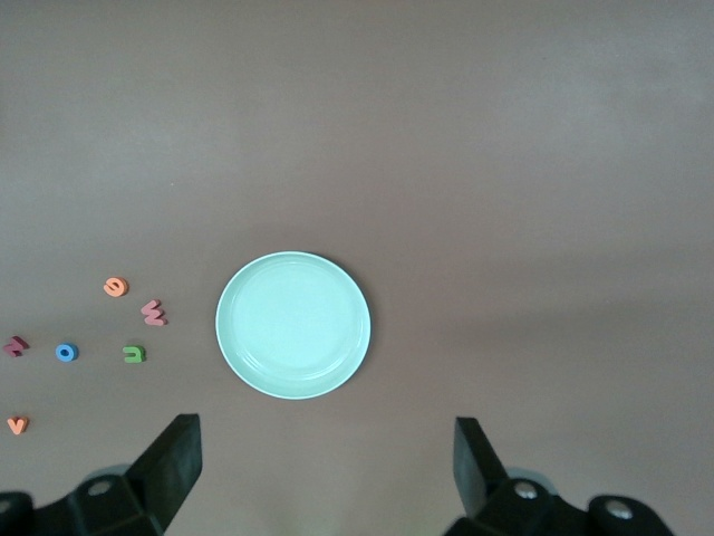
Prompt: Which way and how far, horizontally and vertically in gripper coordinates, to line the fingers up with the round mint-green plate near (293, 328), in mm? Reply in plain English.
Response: It's 73 millimetres to the left and 67 millimetres down in the gripper's frame.

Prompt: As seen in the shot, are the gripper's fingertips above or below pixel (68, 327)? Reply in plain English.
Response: In the shot, the gripper's fingertips are below pixel (68, 327).

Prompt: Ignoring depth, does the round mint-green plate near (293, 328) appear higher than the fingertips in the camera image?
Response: Yes.

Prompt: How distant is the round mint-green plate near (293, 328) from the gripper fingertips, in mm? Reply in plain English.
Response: roughly 420 millimetres

